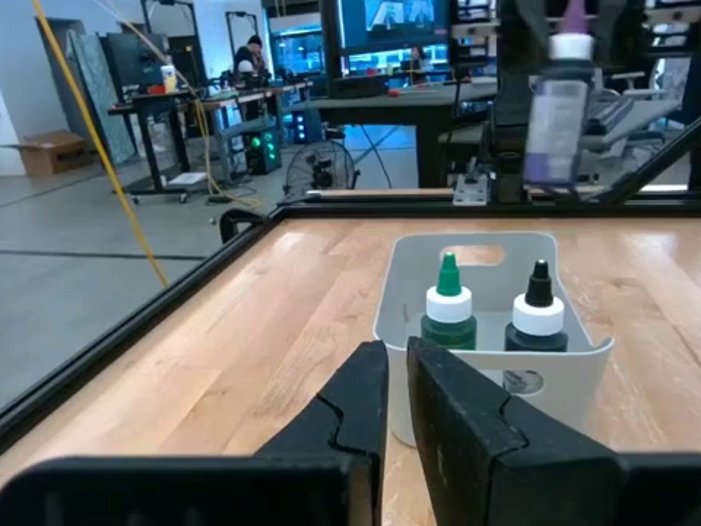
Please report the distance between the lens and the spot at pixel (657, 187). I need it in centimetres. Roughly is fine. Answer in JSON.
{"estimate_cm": 71}
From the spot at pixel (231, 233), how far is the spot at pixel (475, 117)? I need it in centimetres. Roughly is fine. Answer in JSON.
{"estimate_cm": 67}
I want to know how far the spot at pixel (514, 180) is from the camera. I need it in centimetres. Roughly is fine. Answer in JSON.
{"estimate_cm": 70}
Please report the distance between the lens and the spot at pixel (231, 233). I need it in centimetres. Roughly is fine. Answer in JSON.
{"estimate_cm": 76}
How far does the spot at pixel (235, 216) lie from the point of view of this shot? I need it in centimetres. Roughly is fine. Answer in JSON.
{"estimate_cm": 75}
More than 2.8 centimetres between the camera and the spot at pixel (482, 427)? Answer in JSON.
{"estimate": true}
